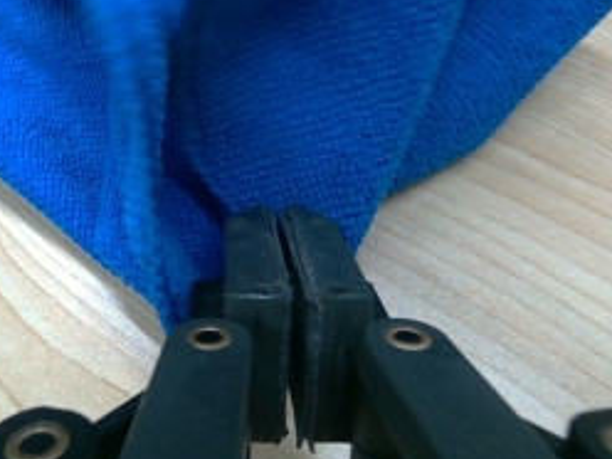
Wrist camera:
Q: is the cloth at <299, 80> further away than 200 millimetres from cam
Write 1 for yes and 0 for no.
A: 0
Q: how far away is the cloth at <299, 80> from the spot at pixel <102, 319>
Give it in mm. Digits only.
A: 73
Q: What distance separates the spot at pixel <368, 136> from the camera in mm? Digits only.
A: 110
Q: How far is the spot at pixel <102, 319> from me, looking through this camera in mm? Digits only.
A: 119
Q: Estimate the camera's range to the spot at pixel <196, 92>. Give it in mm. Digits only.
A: 128
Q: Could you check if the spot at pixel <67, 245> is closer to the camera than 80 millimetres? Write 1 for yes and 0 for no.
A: 0
